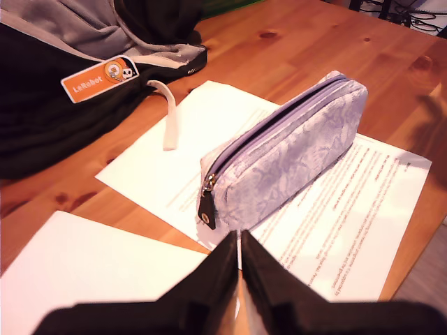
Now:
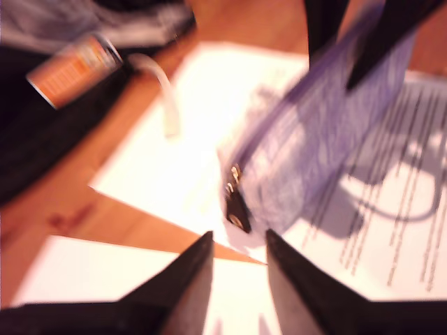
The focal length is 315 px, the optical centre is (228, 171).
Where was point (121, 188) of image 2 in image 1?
[120, 183]
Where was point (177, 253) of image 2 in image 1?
[155, 239]
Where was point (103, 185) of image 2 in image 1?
[106, 178]
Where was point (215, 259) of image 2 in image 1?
[185, 249]
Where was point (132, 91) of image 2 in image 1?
[144, 108]
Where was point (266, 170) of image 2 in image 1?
[233, 182]
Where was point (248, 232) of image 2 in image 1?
[213, 229]
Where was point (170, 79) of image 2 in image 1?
[178, 104]
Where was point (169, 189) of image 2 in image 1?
[159, 190]
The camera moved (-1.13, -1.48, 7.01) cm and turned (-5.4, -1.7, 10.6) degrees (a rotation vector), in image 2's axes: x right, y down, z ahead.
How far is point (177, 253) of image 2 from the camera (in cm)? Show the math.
In image 1: (155, 239)
Lens distortion: small
Without the rotation = (155, 239) rotated by (5.4, 1.7, -10.6) degrees = (177, 219)
Parallax in y = 219 - 253 = -34 px
Pixels from centre = 219 - 171 = 48 px
Depth = (focal length × move down - pixels from centre × move ahead) / parallax = (315 × (-1.48) - 48 × 7.01) / (-34) = (-466.2 - 336.48) / (-34) = -802.68 / (-34) = 23.6 cm
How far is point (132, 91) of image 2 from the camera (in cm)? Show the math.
In image 1: (144, 108)
Lens distortion: small
Without the rotation = (144, 108) rotated by (5.4, 1.7, -10.6) degrees = (139, 93)
Parallax in x = 139 - 132 = 7 px, too small to triangulate
Depth by eye ≈ 35.4 cm
